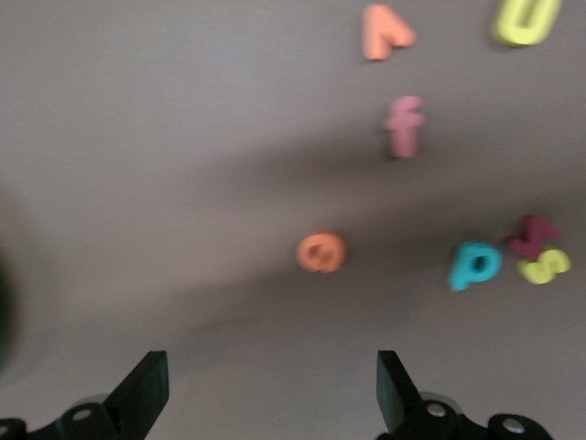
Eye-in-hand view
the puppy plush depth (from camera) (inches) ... not in frame
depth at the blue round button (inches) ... no blue round button in this image
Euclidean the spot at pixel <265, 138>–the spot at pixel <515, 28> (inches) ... 5.6
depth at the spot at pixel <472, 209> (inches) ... 8.5
